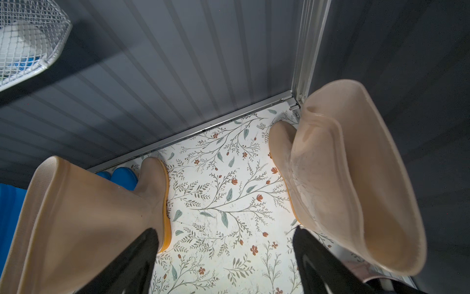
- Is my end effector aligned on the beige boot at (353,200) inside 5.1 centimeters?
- No
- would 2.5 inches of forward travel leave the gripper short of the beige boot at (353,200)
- No
